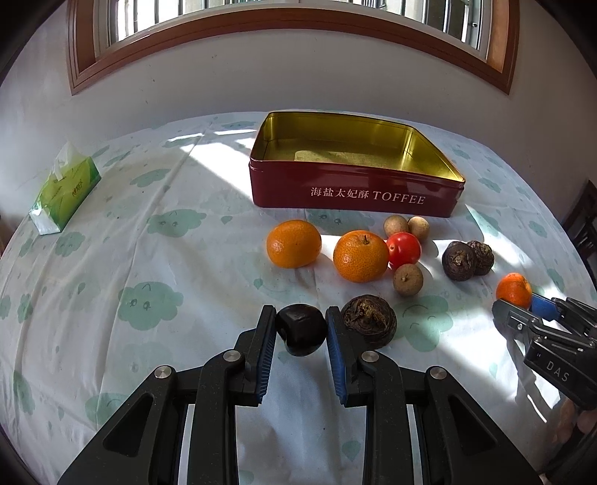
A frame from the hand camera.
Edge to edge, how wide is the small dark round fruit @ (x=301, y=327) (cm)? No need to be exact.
2
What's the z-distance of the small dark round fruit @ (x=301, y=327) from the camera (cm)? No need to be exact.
11
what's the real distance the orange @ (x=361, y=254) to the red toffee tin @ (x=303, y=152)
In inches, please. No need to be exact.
8
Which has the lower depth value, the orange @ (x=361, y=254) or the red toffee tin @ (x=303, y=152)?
orange
